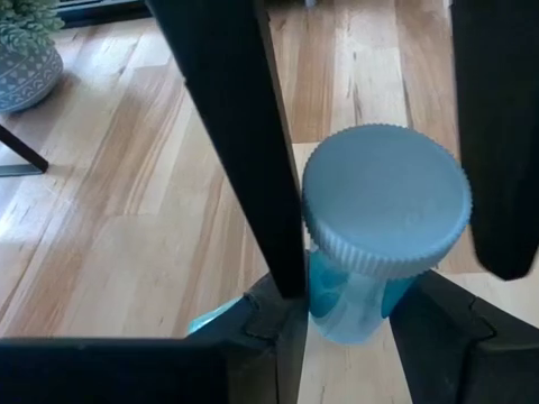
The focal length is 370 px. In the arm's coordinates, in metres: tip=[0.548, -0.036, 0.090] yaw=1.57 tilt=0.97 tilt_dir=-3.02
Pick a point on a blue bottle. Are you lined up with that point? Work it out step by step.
Blue bottle: at (368, 240)
Where the gripper would land if lowered straight down: (353, 268)
Offset right in the image ~ 0.007 m
Offset up in the image ~ -0.018 m (measured in the arm's xy plane; from this camera angle, the point appears above the landing spot)
Image right, in the arm's axes = (cos(yaw), sin(yaw)) = (cos(1.57), sin(1.57)) = (0.001, 1.000)
Image up, in the arm's axes = (-sin(yaw), cos(yaw)) = (-1.000, 0.001)
Move = offset right * image right + offset up * image up = 0.007 * (0.001, 1.000) + (-0.018) * (-1.000, 0.001) = (0.018, 0.007) m
Target = tip + move = (0.548, -0.036) + (0.018, 0.007) = (0.566, -0.029) m
Length of the move = sqrt(0.018**2 + 0.007**2) = 0.019 m
Lined up (within 0.02 m)? 0.019 < 0.02, so yes
